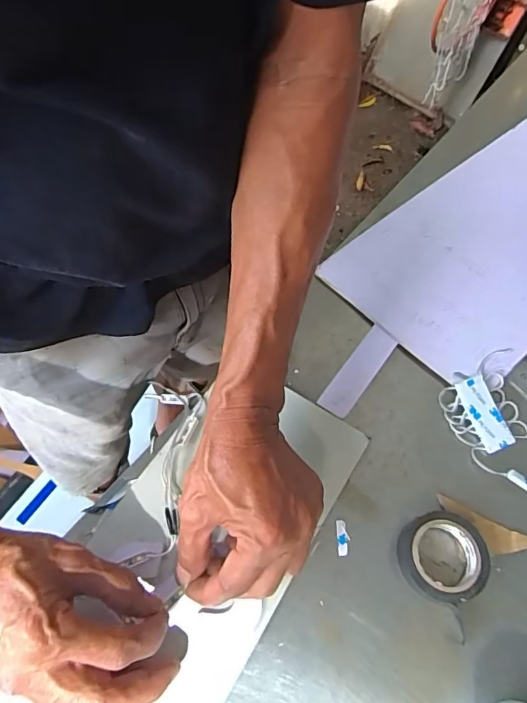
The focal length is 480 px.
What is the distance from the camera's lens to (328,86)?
293 mm

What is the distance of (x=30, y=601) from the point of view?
0.857 feet

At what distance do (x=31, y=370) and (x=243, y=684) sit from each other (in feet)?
1.050

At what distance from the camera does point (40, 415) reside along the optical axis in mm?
525

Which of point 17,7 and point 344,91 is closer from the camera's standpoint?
point 17,7

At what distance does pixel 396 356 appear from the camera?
44.4 cm

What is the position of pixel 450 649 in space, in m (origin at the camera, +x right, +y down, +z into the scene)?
(0.129, 0.206, 0.330)

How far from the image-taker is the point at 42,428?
21.60 inches

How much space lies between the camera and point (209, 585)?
12.15 inches

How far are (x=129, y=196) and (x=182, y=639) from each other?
292 millimetres

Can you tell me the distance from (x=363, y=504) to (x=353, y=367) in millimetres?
122

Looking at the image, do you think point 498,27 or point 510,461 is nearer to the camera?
point 510,461

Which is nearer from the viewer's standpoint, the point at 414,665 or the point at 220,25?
the point at 220,25

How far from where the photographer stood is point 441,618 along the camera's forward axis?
1.117ft

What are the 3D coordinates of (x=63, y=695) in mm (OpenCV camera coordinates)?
(-108, 186, 258)

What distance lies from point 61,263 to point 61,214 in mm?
38

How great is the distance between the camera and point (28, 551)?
284 mm

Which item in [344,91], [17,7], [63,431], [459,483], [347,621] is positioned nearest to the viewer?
[17,7]

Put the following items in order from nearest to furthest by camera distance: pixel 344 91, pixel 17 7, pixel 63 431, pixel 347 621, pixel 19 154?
pixel 17 7, pixel 19 154, pixel 344 91, pixel 347 621, pixel 63 431

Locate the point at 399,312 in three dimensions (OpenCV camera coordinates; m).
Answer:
(0.130, -0.038, 0.459)

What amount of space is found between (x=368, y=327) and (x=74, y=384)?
0.990ft

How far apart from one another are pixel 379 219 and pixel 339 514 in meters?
0.322

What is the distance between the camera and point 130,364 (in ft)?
1.654
